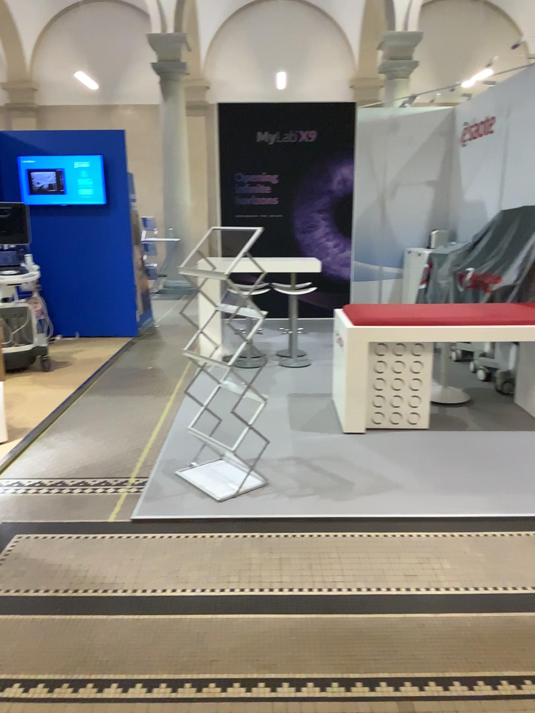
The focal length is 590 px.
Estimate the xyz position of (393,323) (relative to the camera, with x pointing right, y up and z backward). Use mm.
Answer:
(858, 174, -4012)

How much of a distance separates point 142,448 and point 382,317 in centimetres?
184

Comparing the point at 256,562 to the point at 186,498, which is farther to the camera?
the point at 186,498

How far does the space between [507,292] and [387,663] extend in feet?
11.3

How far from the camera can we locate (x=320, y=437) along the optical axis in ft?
13.2

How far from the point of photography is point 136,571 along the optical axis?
2527 millimetres

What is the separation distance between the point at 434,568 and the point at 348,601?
0.46 m

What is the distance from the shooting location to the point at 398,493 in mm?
3236

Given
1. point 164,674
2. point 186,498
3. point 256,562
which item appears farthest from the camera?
point 186,498

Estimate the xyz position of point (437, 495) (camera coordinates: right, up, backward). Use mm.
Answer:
(922, -794, -3189)

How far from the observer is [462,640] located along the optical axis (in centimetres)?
211

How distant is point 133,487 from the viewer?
333 centimetres

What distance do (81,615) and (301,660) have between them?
85 cm

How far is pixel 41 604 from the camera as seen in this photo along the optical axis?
232 centimetres

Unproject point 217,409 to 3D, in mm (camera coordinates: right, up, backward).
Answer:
(-307, -380, -3697)

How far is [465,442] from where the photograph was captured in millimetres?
3916

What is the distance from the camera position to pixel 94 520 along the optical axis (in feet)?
9.72

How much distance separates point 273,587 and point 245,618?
214mm

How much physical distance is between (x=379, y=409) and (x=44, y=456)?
7.40ft

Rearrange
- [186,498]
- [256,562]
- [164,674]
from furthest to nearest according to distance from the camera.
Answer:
1. [186,498]
2. [256,562]
3. [164,674]

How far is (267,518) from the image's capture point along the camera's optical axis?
2977 mm
